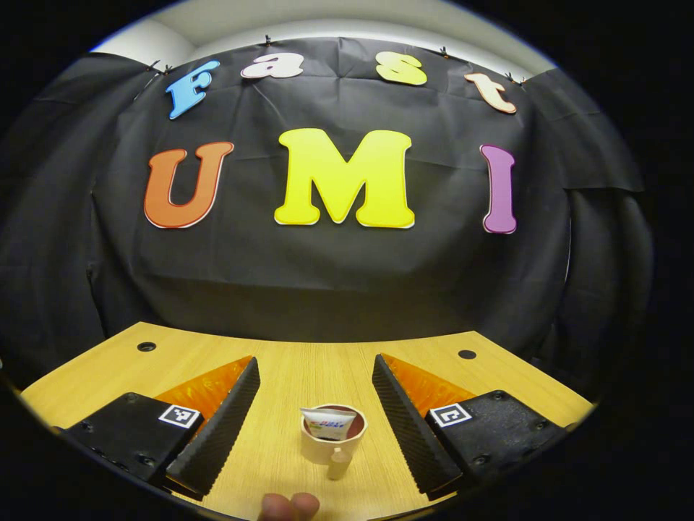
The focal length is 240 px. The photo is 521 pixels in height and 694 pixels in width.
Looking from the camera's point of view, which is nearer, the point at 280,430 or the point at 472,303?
the point at 280,430

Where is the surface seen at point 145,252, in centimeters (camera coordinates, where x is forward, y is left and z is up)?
(45.5, 54.5, 2.9)

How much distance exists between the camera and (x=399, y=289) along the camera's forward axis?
549 mm

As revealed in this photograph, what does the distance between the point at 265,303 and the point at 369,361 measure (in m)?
0.286

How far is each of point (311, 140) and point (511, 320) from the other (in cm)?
85.0

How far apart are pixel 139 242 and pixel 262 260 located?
387mm

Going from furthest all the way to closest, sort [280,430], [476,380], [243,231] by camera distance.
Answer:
[243,231]
[476,380]
[280,430]

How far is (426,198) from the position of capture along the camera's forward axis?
0.544 meters

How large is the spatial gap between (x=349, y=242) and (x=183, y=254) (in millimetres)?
418

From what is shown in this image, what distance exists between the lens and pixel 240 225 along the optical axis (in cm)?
50.2

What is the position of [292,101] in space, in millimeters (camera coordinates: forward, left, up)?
(518, 142, 536)

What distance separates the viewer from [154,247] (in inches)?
18.13

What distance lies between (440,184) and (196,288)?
69.4 centimetres

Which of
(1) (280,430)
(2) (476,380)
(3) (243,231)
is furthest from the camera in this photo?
(3) (243,231)

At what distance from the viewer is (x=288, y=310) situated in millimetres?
521

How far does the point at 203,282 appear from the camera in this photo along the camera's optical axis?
1.601 feet

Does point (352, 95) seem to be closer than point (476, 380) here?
No

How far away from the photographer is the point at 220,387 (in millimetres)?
91

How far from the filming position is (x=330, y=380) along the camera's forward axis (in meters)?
0.392

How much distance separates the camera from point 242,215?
50.3 centimetres

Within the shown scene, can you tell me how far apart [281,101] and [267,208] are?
1.314 ft

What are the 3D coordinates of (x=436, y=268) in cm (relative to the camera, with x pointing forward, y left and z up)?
(55.5, -22.7, -2.2)

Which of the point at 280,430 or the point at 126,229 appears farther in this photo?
the point at 126,229
